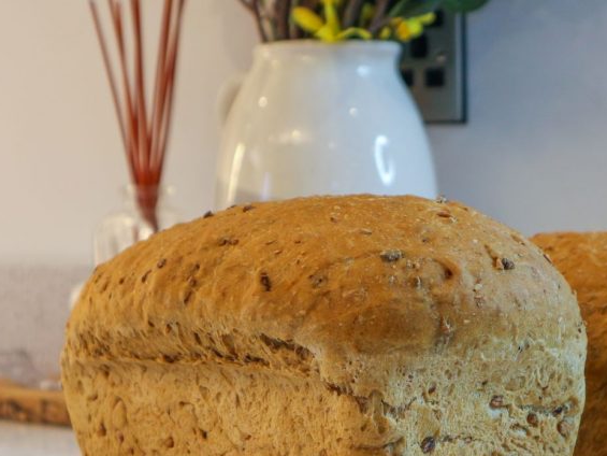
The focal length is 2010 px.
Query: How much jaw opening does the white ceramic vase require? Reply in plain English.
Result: About 12.0 centimetres across.
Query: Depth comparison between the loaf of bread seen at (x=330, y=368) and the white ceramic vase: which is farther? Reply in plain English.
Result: That would be the white ceramic vase.
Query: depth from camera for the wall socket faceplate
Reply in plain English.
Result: The camera is 130.6 centimetres from the wall socket faceplate.
